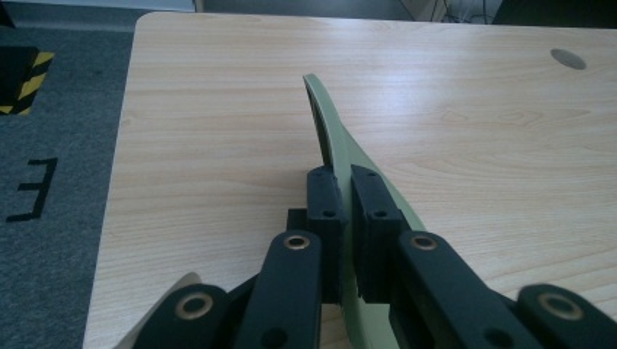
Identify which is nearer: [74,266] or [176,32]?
[176,32]

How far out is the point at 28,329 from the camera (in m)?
0.66

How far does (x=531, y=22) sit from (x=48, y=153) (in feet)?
5.83

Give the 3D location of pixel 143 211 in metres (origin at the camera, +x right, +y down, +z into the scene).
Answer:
(-0.108, 0.024, 0.206)

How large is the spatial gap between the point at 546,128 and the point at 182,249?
36.7 cm

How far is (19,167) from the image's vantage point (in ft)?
2.87

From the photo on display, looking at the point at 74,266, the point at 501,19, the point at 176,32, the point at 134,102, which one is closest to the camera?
the point at 134,102

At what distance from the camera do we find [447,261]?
0.07m

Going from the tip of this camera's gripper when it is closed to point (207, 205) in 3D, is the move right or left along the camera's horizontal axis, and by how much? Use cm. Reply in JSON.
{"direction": "left", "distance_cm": 7.9}

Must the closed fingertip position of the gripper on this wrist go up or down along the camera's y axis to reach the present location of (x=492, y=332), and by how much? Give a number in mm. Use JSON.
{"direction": "down", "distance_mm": 17}

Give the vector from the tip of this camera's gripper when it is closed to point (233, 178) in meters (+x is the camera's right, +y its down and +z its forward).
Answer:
(-0.065, -0.005, 0.118)

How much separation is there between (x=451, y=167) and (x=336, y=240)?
227 millimetres

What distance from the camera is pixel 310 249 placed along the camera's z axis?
7.0cm

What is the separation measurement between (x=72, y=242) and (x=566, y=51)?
106.9cm

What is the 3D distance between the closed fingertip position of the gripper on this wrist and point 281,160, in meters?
0.14

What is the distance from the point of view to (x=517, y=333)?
0.155 ft

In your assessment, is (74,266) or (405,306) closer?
(405,306)

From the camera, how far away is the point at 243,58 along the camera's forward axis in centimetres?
31.9

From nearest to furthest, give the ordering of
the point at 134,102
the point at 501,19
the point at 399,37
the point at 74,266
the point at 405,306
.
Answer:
the point at 405,306, the point at 134,102, the point at 399,37, the point at 74,266, the point at 501,19

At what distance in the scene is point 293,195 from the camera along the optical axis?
0.23 meters

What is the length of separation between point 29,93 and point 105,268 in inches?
47.66

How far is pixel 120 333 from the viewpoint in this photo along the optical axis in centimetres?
16.3

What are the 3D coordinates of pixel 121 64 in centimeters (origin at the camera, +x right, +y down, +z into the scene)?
(-70.7, -41.6, 118.3)

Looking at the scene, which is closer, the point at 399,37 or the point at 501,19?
the point at 399,37

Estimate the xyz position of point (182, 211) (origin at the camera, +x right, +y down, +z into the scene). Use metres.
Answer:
(-0.084, 0.025, 0.210)

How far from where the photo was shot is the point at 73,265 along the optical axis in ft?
2.45

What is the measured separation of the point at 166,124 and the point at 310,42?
189 mm
